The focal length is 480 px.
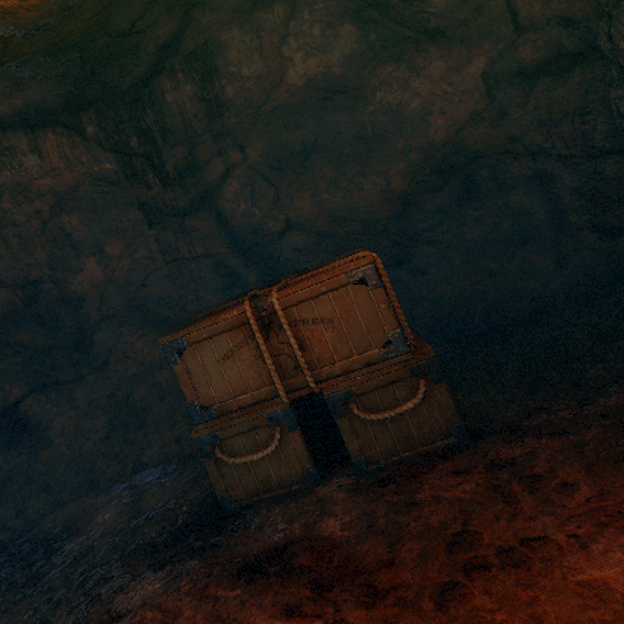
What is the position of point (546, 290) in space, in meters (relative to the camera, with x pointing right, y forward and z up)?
(3.02, 6.86, 0.34)

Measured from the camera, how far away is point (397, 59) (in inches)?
261

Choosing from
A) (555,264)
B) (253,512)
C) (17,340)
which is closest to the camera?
(253,512)

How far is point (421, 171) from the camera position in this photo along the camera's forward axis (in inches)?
277

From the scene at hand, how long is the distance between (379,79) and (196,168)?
3.19 m

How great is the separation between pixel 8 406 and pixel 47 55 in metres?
4.87

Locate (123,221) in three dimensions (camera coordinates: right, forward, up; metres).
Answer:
(-3.27, 7.86, 1.56)

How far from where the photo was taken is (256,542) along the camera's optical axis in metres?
3.85

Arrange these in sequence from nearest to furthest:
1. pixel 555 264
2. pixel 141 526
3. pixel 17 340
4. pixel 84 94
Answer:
1. pixel 141 526
2. pixel 84 94
3. pixel 555 264
4. pixel 17 340

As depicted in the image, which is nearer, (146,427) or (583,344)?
(583,344)

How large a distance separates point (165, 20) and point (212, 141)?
2.32 metres

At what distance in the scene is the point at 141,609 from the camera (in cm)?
337

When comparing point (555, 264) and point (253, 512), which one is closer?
point (253, 512)

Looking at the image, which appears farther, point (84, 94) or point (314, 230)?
point (314, 230)

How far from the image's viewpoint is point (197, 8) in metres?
5.45

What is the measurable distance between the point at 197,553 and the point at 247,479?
742 mm

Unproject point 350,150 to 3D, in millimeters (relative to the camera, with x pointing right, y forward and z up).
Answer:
(559, 7457, 2538)

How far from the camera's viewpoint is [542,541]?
9.76 ft

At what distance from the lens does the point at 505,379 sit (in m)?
5.12

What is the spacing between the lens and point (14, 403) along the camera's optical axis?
674 centimetres

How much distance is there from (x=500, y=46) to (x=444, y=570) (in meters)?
5.97

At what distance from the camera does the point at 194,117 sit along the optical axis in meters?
7.03

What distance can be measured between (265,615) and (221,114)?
21.2 feet
